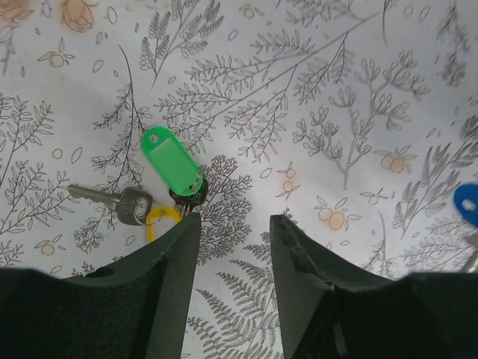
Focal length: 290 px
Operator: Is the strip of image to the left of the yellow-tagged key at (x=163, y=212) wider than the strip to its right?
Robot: no
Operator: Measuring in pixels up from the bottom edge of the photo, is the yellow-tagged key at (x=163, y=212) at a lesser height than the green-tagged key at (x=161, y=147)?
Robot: yes
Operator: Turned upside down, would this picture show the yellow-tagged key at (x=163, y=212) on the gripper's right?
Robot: yes
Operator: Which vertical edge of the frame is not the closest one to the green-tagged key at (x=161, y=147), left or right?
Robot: right
